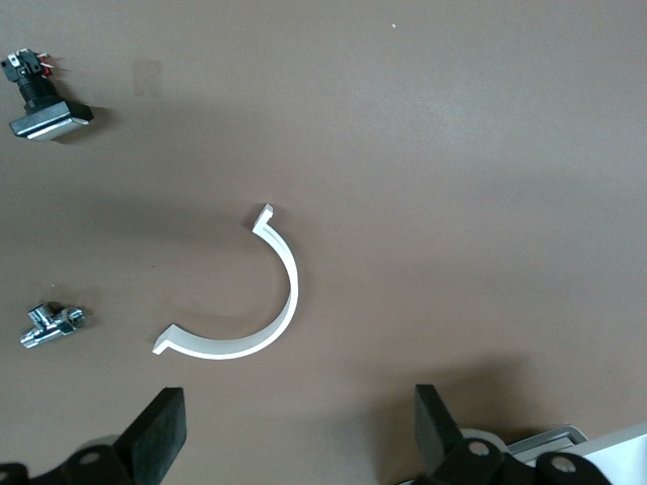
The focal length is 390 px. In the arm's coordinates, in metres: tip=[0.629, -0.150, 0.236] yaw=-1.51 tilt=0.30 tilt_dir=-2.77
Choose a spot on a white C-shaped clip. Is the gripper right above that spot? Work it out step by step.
White C-shaped clip: pixel (200, 348)
Where the gripper would land: (292, 221)
Offset right in the picture ~ -0.104 m
Offset up in the picture ~ -0.128 m
Picture right, in the arm's axes = (cos(yaw), sin(yaw)) = (cos(-1.51), sin(-1.51)) = (0.061, -0.998)
Picture up, in the arm's axes = (-sin(yaw), cos(yaw)) = (0.998, 0.061)
Move = offset right * picture right + offset up * picture up = -0.104 * (0.061, -0.998) + (-0.128) * (0.998, 0.061) = (-0.134, 0.096) m
Target = tip + move = (0.629, -0.150) + (-0.134, 0.096) = (0.495, -0.054) m
Distance to move = sqrt((-0.134)**2 + 0.096**2) = 0.165 m
Lined up (within 0.02 m)? 0.165 >= 0.02, so no
